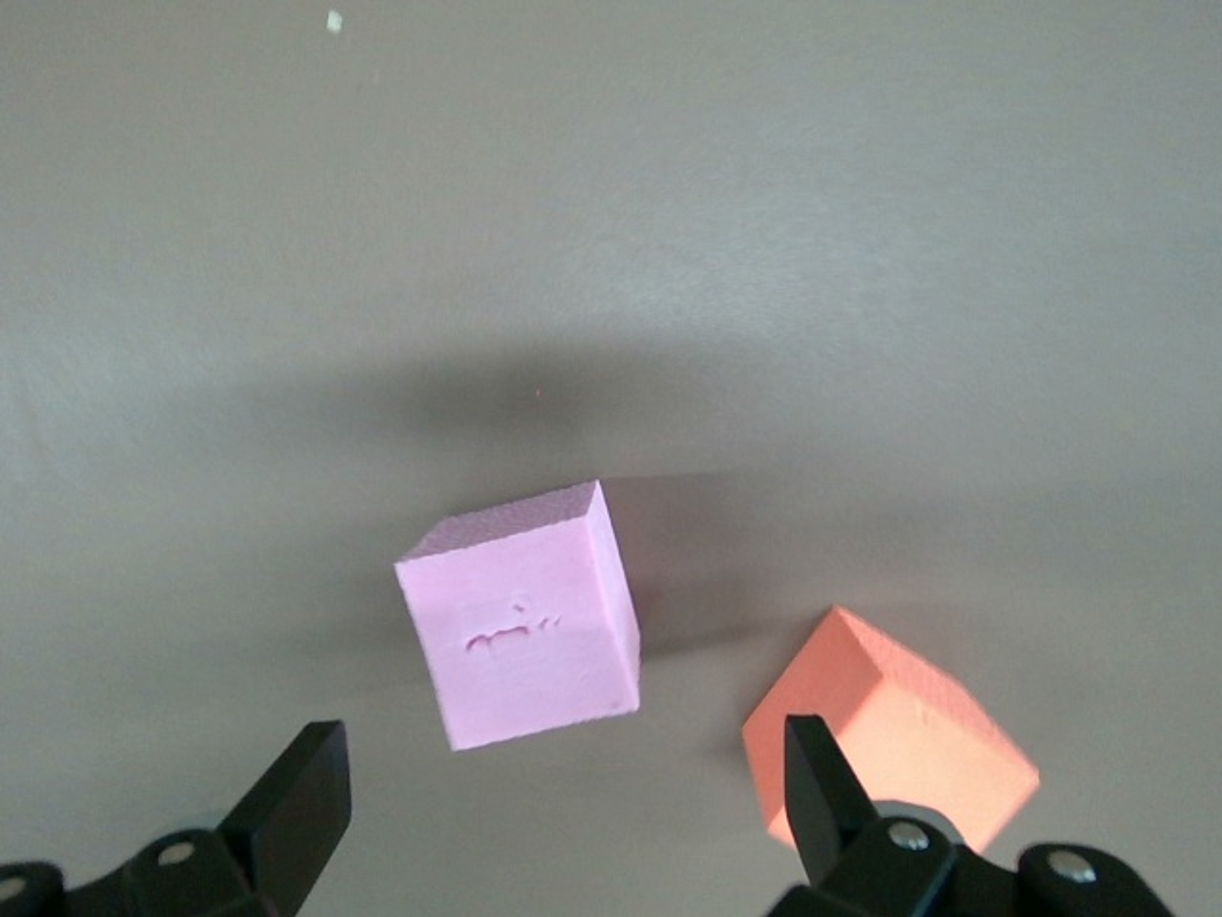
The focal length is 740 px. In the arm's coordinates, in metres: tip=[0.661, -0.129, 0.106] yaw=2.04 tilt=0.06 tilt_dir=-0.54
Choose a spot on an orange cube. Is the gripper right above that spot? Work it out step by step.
Orange cube: pixel (919, 740)
Going straight down, the gripper lands at: (587, 634)
Error right in the picture ≈ 0.098 m
Error up in the picture ≈ -0.032 m
Picture right, in the arm's axes = (cos(yaw), sin(yaw)) = (cos(2.04), sin(2.04)) = (-0.452, 0.892)
Picture up, in the arm's axes = (-sin(yaw), cos(yaw)) = (-0.892, -0.452)
Move = error right * picture right + error up * picture up = 0.098 * (-0.452, 0.892) + (-0.032) * (-0.892, -0.452) = (-0.016, 0.102) m
Target = tip + move = (0.661, -0.129) + (-0.016, 0.102) = (0.645, -0.027) m
Length of the move = sqrt((-0.016)^2 + 0.102^2) = 0.103 m
Lined up (within 0.02 m)? 0.103 >= 0.02, so no
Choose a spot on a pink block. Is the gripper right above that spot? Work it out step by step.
Pink block: pixel (516, 587)
Going straight down, the gripper lands at: (587, 634)
Error right in the picture ≈ -0.021 m
Error up in the picture ≈ 0.014 m
Picture right, in the arm's axes = (cos(yaw), sin(yaw)) = (cos(2.04), sin(2.04)) = (-0.452, 0.892)
Picture up, in the arm's axes = (-sin(yaw), cos(yaw)) = (-0.892, -0.452)
Move = error right * picture right + error up * picture up = -0.021 * (-0.452, 0.892) + 0.014 * (-0.892, -0.452) = (-0.003, -0.025) m
Target = tip + move = (0.661, -0.129) + (-0.003, -0.025) = (0.658, -0.154) m
Length of the move = sqrt((-0.003)^2 + (-0.025)^2) = 0.025 m
Lined up (within 0.02 m)? 0.025 >= 0.02, so no
